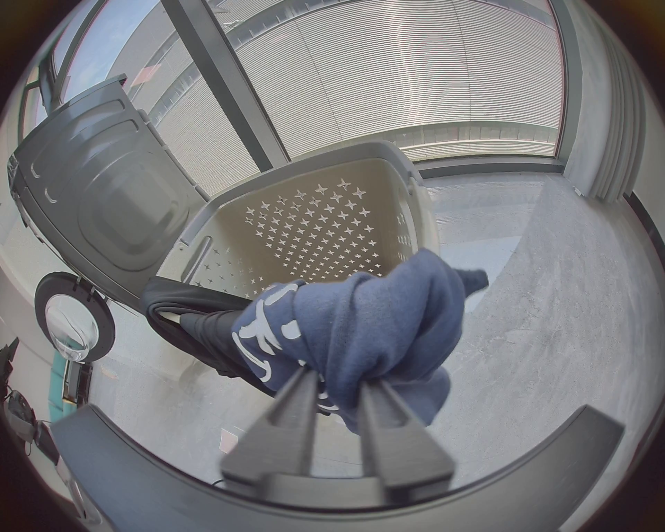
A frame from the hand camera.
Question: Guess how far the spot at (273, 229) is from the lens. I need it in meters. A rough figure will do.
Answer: 0.38 m

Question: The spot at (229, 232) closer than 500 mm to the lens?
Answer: yes

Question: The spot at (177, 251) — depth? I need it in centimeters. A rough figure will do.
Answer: 26 cm

